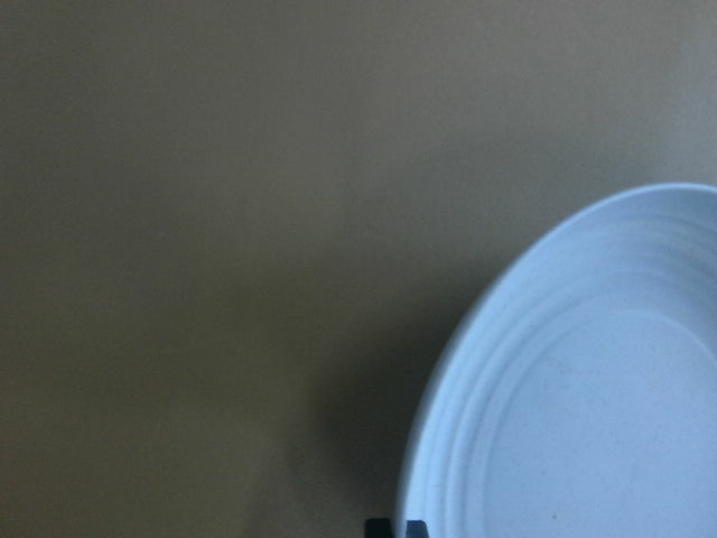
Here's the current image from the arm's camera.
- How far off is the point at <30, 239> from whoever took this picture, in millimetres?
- 194 mm
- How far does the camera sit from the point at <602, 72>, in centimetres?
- 24.8 cm
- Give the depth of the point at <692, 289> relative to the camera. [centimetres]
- 22.7 cm
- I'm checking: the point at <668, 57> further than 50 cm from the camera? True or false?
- false
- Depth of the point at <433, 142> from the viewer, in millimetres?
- 228 mm
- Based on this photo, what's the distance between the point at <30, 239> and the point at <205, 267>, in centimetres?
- 6.4 cm
